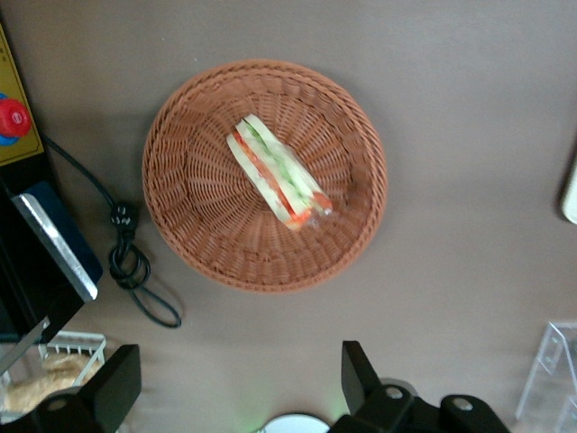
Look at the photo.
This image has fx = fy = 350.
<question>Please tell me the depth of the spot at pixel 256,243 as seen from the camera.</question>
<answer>Depth: 0.498 m.</answer>
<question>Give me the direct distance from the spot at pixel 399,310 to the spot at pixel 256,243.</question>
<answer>The distance is about 0.251 m.</answer>
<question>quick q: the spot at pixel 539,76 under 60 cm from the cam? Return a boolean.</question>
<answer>true</answer>
